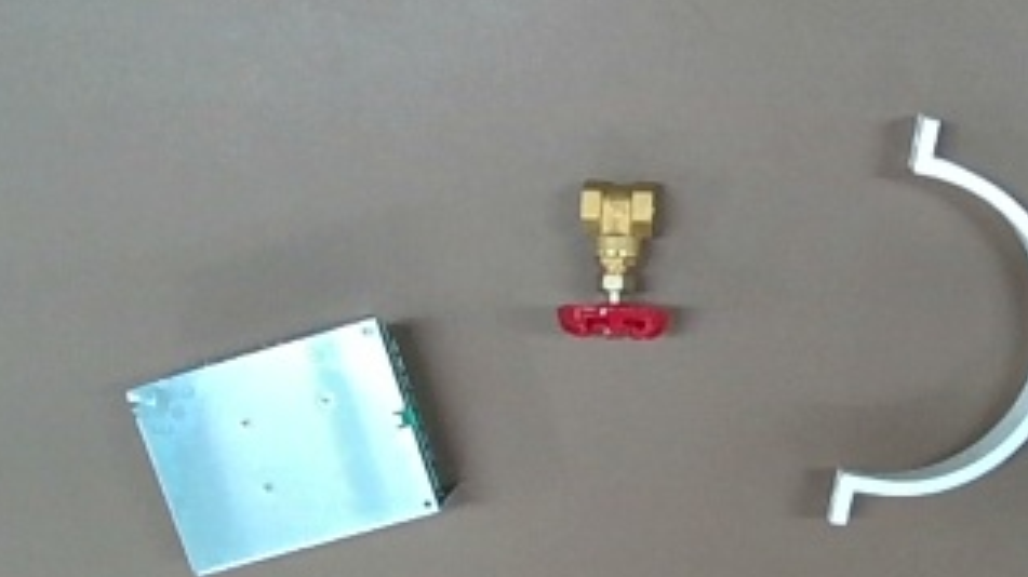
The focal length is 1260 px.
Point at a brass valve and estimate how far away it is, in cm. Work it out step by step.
Pixel: (621, 215)
Opposite edges: (619, 186), (619, 299)
Apparent size = 299 - 186 = 113 px
Actual size ≈ 5.3 cm
Depth = focal length · actual size / apparent size = 1260 · 5.3 / 113 = 59.1 cm
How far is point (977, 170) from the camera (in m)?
0.60
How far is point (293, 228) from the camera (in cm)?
62.2
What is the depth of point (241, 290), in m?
0.63
